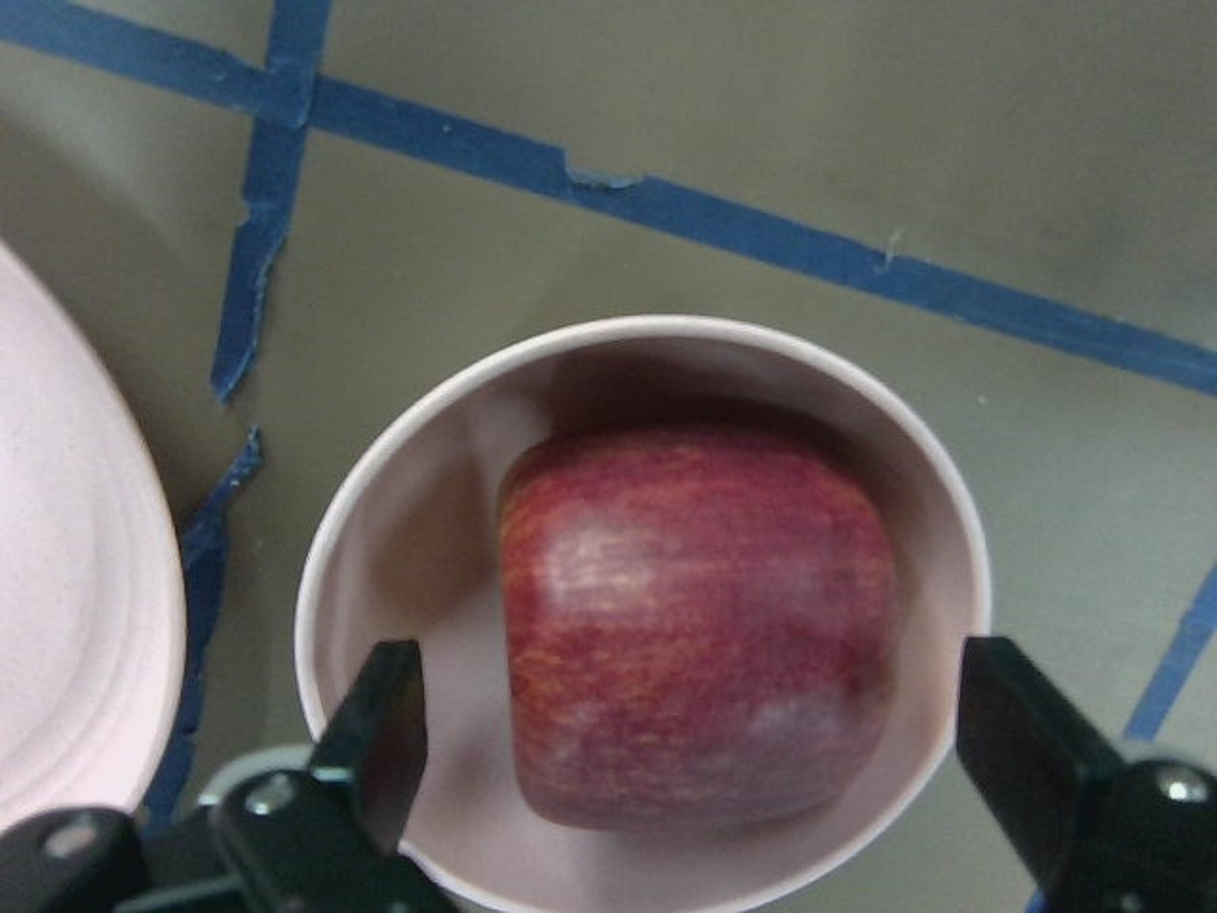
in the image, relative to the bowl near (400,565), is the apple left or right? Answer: right
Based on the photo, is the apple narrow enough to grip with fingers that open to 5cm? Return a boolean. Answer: false
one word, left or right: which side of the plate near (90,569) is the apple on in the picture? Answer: right
